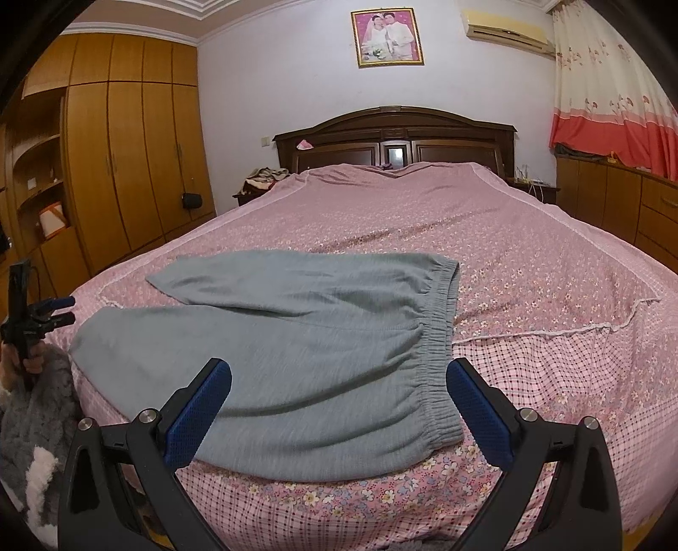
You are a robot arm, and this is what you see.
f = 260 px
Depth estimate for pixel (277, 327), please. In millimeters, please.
304 mm.

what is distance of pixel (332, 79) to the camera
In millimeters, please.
1745 mm.

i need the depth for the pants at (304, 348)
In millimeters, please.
264 mm.

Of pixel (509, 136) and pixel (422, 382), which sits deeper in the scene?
Pixel (509, 136).

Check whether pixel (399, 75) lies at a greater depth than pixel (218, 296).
Yes.

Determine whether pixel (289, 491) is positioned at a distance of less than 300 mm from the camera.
Yes.

